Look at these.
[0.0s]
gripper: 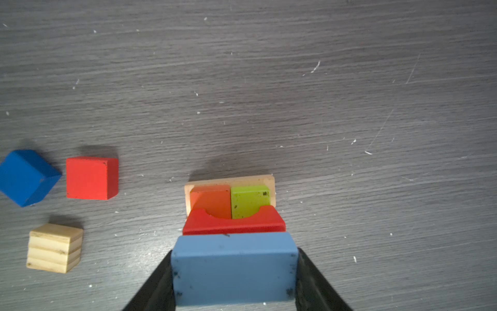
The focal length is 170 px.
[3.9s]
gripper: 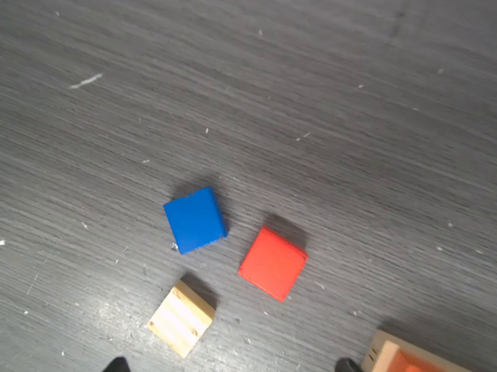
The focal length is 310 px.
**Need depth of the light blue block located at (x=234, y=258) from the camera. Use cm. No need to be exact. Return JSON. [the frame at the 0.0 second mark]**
{"estimate_cm": 7}

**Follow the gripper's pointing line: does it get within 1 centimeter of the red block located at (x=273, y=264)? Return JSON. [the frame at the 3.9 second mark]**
{"estimate": false}

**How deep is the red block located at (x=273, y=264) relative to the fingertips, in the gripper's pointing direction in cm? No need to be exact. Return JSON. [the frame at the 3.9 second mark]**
{"estimate_cm": 7}

